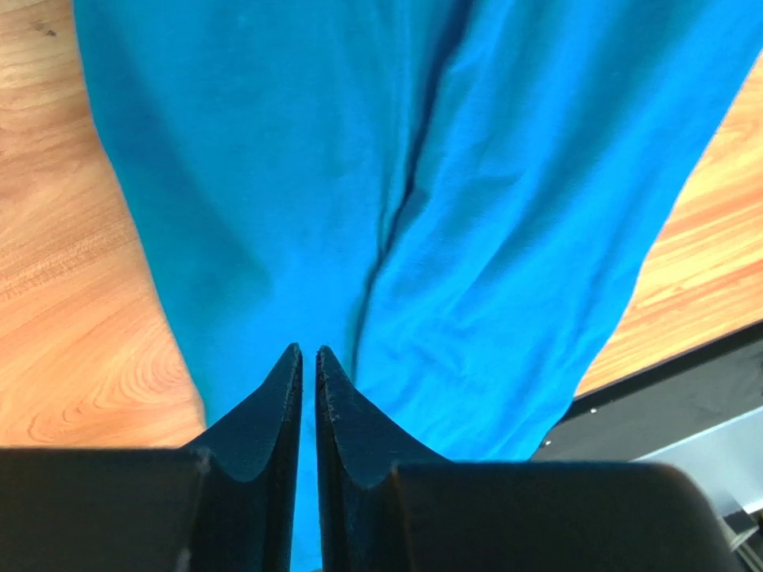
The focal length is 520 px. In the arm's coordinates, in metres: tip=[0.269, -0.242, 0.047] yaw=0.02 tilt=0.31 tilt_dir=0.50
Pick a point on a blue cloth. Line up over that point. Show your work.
Blue cloth: pixel (404, 164)
Going straight down, the gripper lands at: (280, 277)
Error right in the image ~ 0.041 m
Error up in the image ~ 0.036 m
Image right, in the arm's axes = (cos(yaw), sin(yaw)) = (cos(0.02), sin(0.02)) = (1.000, 0.020)
Image up, in the arm's axes = (-sin(yaw), cos(yaw)) = (-0.020, 1.000)
Move = error right * image right + error up * image up = 0.041 * (1.000, 0.020) + 0.036 * (-0.020, 1.000) = (0.040, 0.037) m
New position = tip + move = (0.269, -0.242) + (0.040, 0.037) = (0.309, -0.205) m
Distance to move = sqrt(0.040**2 + 0.037**2) = 0.054 m
Lined up before moving (within 0.02 m)? 0.054 >= 0.02, so no
